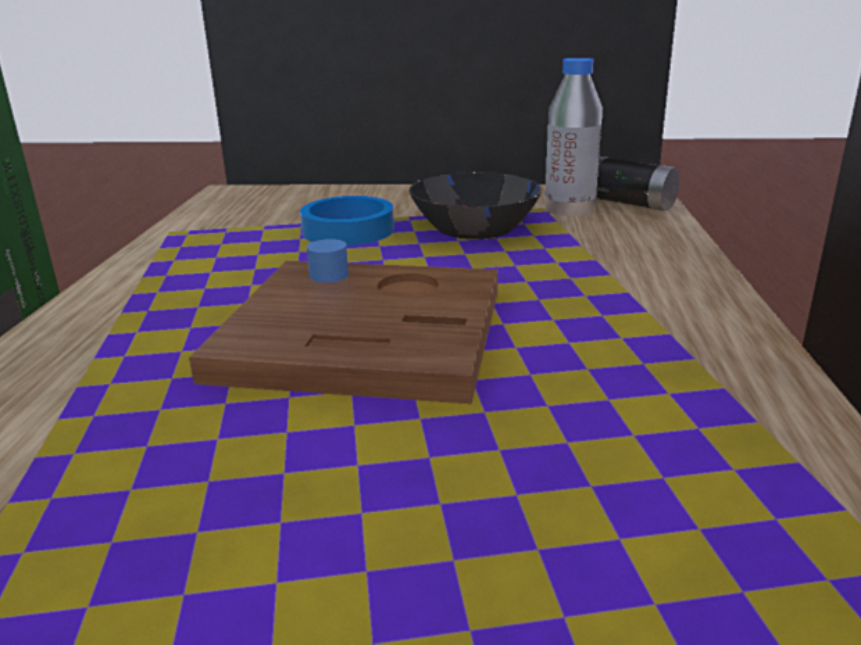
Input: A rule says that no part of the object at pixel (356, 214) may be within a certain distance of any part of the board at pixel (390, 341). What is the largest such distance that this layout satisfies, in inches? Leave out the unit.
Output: 3.7
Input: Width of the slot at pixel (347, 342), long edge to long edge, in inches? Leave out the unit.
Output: 0.7
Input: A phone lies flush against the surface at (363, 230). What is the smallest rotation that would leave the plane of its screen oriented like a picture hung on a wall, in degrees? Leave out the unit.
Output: 0
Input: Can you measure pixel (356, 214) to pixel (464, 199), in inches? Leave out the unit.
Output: 4.6
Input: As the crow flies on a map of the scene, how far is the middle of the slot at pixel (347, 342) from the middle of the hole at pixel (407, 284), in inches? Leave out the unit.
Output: 4.0
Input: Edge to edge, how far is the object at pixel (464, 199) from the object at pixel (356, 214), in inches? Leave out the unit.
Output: 0.8
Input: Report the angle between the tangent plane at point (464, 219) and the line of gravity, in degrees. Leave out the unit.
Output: 32
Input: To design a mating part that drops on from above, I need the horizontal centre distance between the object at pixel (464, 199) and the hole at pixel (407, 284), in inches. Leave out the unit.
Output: 8.2
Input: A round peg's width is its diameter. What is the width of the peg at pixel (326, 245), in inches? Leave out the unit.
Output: 1.2
